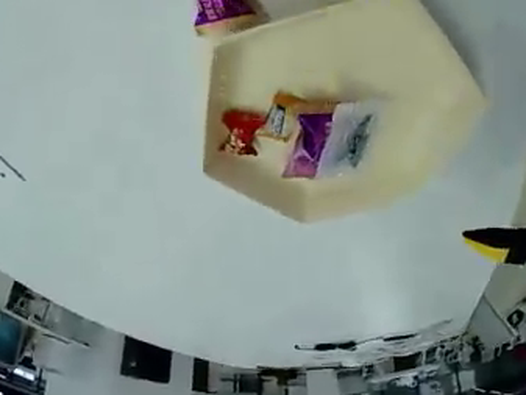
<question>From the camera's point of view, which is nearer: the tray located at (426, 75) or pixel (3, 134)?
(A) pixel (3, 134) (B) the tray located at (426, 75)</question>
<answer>(B)</answer>
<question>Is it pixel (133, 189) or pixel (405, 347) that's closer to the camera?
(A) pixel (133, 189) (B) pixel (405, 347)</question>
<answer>(A)</answer>
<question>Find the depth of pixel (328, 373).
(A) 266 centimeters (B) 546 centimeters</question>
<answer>(B)</answer>
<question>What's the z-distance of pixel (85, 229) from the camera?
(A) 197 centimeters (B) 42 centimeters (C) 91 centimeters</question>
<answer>(B)</answer>
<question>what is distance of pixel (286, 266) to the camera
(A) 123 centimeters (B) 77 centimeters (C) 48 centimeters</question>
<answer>(C)</answer>
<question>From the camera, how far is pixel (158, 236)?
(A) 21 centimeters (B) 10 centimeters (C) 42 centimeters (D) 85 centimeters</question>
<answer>(C)</answer>
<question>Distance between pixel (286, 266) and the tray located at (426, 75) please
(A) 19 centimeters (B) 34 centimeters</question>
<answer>(B)</answer>
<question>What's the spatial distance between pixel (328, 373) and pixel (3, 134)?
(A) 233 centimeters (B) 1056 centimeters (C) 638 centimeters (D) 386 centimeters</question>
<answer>(C)</answer>
